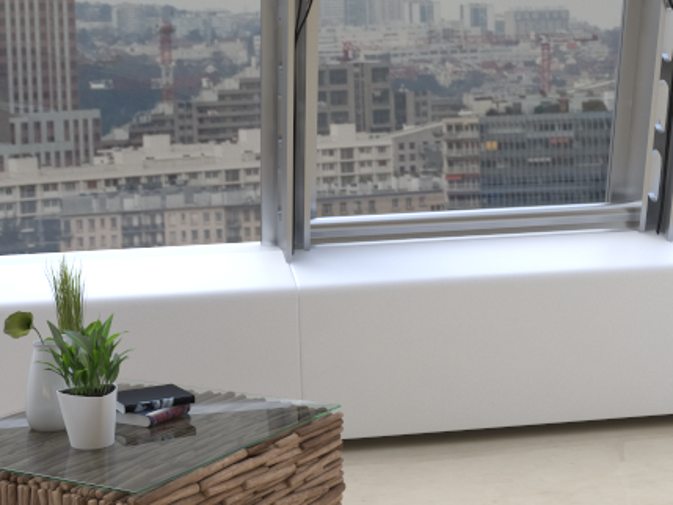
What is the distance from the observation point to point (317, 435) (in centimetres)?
413

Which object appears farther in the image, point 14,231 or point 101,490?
point 14,231

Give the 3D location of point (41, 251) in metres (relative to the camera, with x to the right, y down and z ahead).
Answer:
(-1.16, 0.00, 5.48)

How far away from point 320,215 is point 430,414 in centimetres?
93

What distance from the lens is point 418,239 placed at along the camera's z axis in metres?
5.65

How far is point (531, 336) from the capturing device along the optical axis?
534 centimetres

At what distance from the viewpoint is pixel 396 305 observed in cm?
523

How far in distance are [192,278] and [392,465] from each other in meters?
1.00

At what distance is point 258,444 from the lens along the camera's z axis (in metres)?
3.93

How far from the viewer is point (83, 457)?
12.3 feet

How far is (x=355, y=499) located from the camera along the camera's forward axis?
4.72m

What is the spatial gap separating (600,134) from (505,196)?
0.46 metres

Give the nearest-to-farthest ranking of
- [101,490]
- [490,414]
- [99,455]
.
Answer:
[101,490], [99,455], [490,414]

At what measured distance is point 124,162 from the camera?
5.40m

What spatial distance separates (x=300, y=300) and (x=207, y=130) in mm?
784

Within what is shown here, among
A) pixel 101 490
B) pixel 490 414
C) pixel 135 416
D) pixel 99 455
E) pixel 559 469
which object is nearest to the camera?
pixel 101 490

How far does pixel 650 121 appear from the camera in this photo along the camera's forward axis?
5480mm

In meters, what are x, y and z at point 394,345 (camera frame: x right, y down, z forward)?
(0.22, 0.35, 5.25)

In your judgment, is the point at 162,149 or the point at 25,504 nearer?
the point at 25,504

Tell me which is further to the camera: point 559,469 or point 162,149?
point 162,149

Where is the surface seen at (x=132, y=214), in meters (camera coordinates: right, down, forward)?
(-0.81, -0.15, 5.49)

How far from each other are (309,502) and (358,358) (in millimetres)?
1188

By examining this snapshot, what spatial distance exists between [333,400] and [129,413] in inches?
51.0
